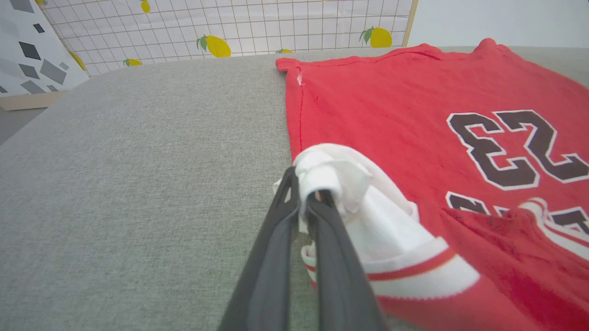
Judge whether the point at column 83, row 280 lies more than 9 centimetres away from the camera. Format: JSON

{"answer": true}

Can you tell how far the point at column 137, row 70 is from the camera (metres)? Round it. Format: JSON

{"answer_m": 0.35}

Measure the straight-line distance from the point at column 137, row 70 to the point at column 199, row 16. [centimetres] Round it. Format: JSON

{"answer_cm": 52}

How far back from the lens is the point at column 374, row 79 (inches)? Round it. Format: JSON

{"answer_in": 10}

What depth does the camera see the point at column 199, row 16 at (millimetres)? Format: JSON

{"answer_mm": 736}

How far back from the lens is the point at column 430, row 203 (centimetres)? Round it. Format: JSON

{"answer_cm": 13}

